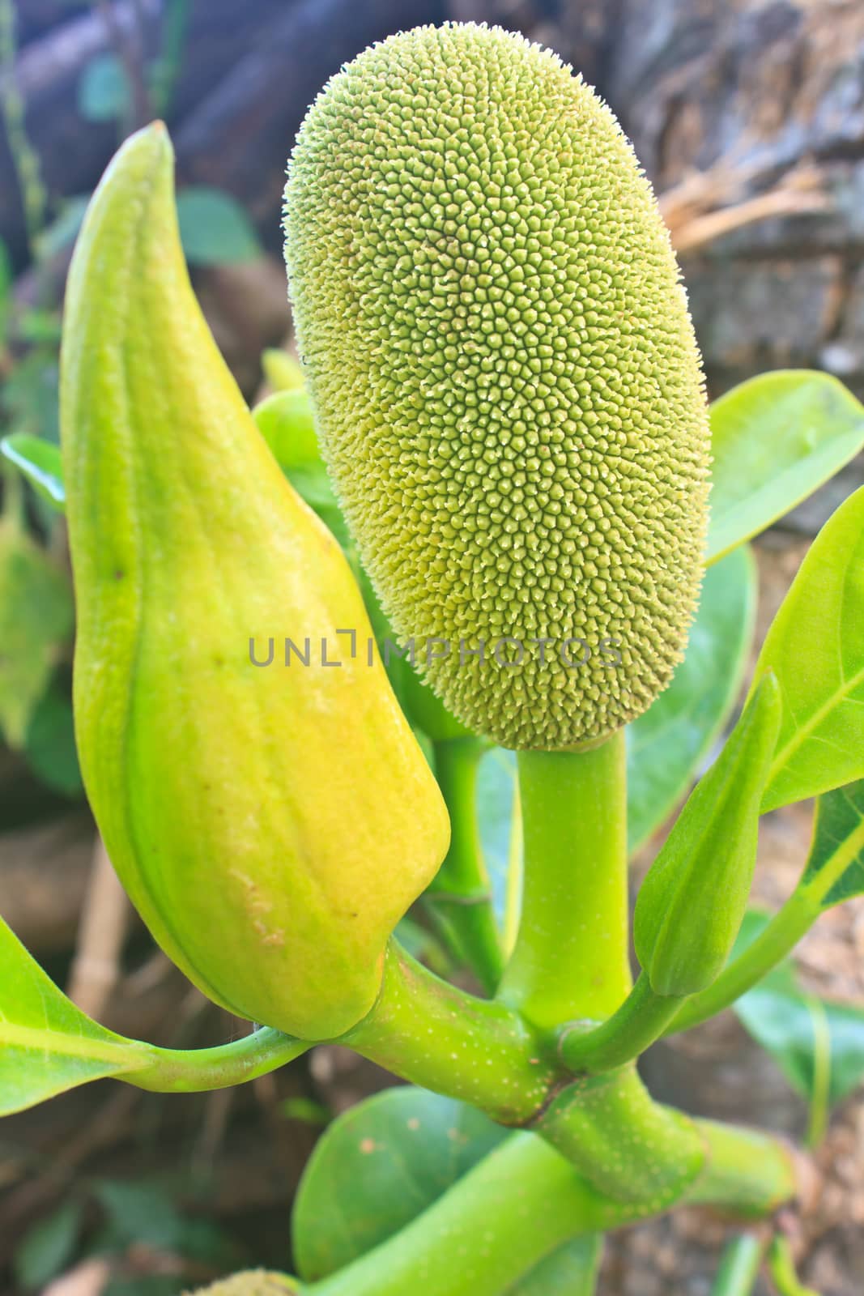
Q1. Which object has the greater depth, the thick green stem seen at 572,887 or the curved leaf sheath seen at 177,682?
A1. thick green stem

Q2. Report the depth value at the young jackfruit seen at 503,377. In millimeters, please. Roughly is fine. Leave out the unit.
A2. 184

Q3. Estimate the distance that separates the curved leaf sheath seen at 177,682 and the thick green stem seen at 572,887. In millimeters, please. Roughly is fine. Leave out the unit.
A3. 80

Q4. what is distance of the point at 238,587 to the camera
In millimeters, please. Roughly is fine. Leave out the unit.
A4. 164

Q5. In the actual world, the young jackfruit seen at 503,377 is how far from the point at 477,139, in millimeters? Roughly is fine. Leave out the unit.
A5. 29

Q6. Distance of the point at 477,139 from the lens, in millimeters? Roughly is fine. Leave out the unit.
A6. 186

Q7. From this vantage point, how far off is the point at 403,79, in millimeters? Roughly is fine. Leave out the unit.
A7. 189

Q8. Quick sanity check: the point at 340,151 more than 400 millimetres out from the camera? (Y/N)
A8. N

